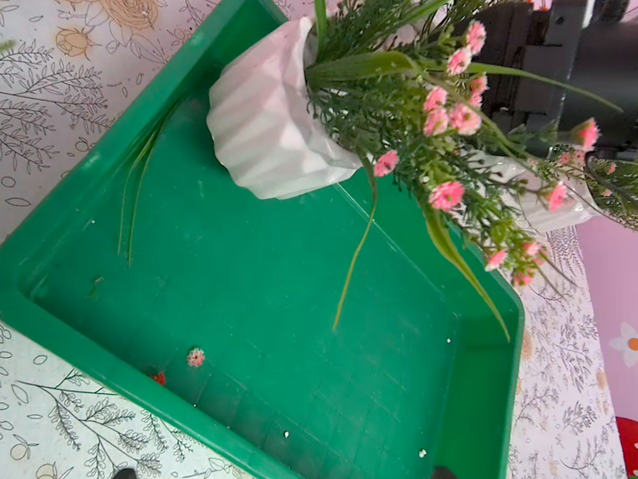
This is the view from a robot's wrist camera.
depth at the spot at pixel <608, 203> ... 0.183 m.
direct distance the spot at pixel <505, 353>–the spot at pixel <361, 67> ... 0.306 m.
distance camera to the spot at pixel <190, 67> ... 0.235 m.
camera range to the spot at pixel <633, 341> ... 0.707 m.
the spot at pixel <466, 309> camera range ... 0.443 m.
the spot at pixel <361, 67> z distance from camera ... 0.191 m.
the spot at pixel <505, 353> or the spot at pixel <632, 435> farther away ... The spot at pixel <632, 435>.
